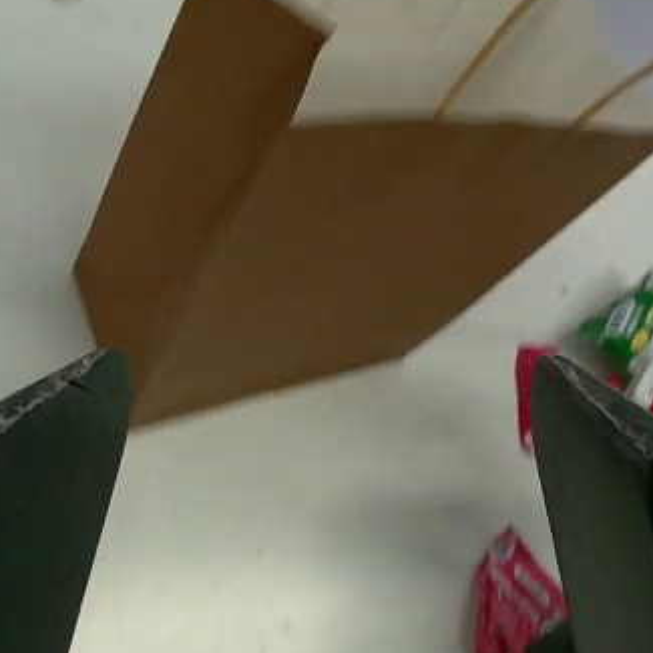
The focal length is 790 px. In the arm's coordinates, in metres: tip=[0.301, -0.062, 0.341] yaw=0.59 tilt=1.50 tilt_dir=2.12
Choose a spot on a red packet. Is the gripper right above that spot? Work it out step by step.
Red packet: at (519, 595)
Where the gripper would land: (42, 645)
Error right in the picture ≈ 0.283 m
Error up in the picture ≈ 0.050 m
Picture right, in the arm's axes = (cos(yaw), sin(yaw)) = (cos(0.59), sin(0.59)) = (0.831, 0.556)
Picture up, in the arm's axes = (-sin(yaw), cos(yaw)) = (-0.556, 0.831)
Move = error right · picture right + error up · picture up = 0.283 · (0.831, 0.556) + 0.050 · (-0.556, 0.831) = (0.207, 0.199) m
Goal = tip + move = (0.301, -0.062) + (0.207, 0.199) = (0.508, 0.137) m
Distance to move = √(0.207² + 0.199²) = 0.287 m
Lined up (within 0.02 m)? 0.287 ≥ 0.02, so no
